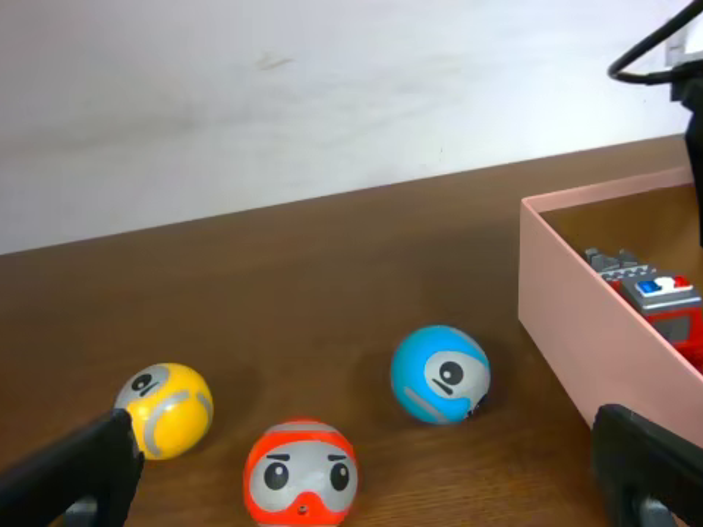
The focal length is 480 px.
Q: If your gaze crosses the photo side to side and lands on the yellow ball at column 164, row 395 earlier than the blue ball at column 441, row 371, which edge is it heading toward, right or left?
A: Right.
Q: Put a dot at the midpoint of the yellow ball at column 164, row 395 and the blue ball at column 441, row 371: is the blue ball at column 441, row 371 to the dot's left or right?
A: Right.
